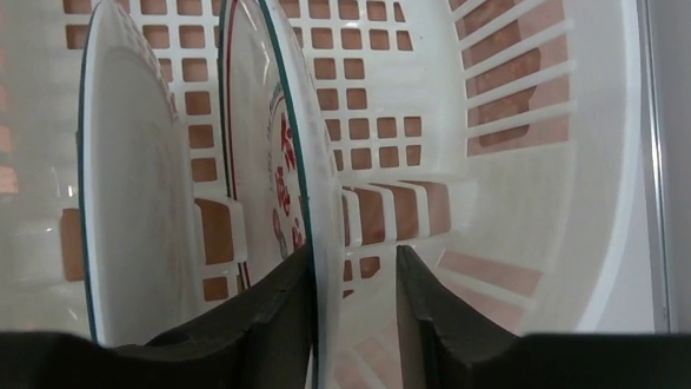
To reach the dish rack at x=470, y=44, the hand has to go right.
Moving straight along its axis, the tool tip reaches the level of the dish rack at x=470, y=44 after 8.2 inches.
